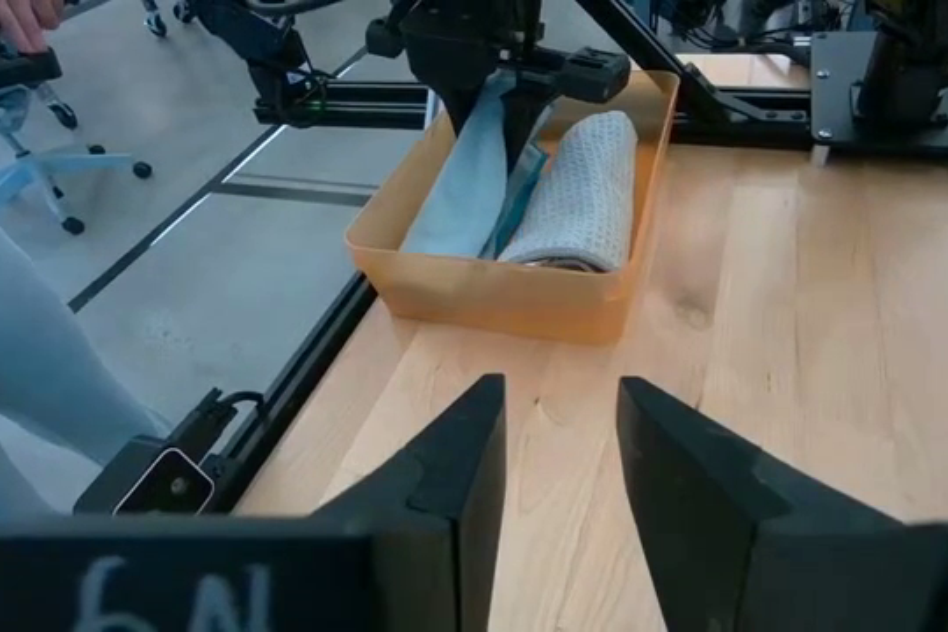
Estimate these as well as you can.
the basket at (527, 290) fingertip range:
0.228 m
